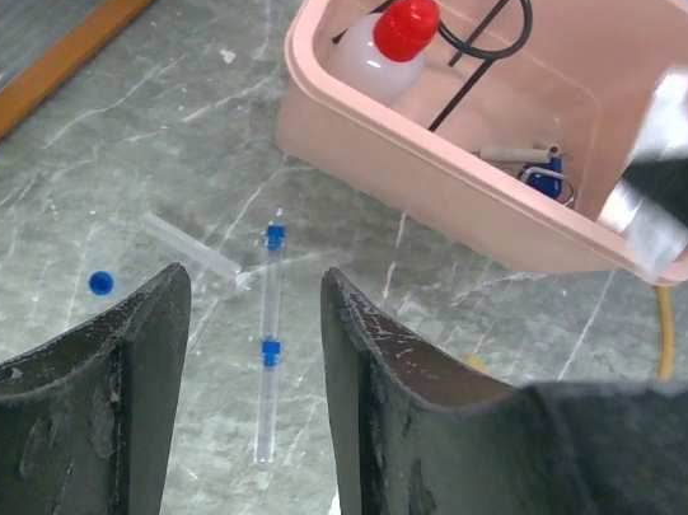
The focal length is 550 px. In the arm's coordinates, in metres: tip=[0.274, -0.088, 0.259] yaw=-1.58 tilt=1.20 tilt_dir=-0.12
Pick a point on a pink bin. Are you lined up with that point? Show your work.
Pink bin: at (561, 94)
Going straight down, the gripper lands at: (165, 338)
Error right in the image ≈ 0.330 m
Error up in the image ≈ 0.222 m
Image right, in the arm's axes = (cos(yaw), sin(yaw)) = (cos(-1.58), sin(-1.58)) = (-0.009, -1.000)
Image up, in the arm's axes = (-sin(yaw), cos(yaw)) = (1.000, -0.009)
Move = error right · image right + error up · image up = 0.330 · (-0.009, -1.000) + 0.222 · (1.000, -0.009) = (0.219, -0.332) m
New position = tip + move = (0.274, -0.088) + (0.219, -0.332) = (0.493, -0.420) m
Distance to move = √(0.219² + (-0.332)²) = 0.398 m
Lined up (within 0.02 m)? 0.398 ≥ 0.02, so no
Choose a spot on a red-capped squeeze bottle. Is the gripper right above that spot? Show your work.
Red-capped squeeze bottle: at (378, 57)
Going straight down, the gripper lands at: (165, 338)
Error right in the image ≈ 0.109 m
Error up in the image ≈ 0.170 m
Image right, in the arm's axes = (cos(yaw), sin(yaw)) = (cos(-1.58), sin(-1.58)) = (-0.009, -1.000)
Image up, in the arm's axes = (-sin(yaw), cos(yaw)) = (1.000, -0.009)
Move = error right · image right + error up · image up = 0.109 · (-0.009, -1.000) + 0.170 · (1.000, -0.009) = (0.169, -0.111) m
New position = tip + move = (0.274, -0.088) + (0.169, -0.111) = (0.443, -0.199) m
Distance to move = √(0.169² + (-0.111)²) = 0.202 m
Lined up (within 0.02 m)? 0.202 ≥ 0.02, so no
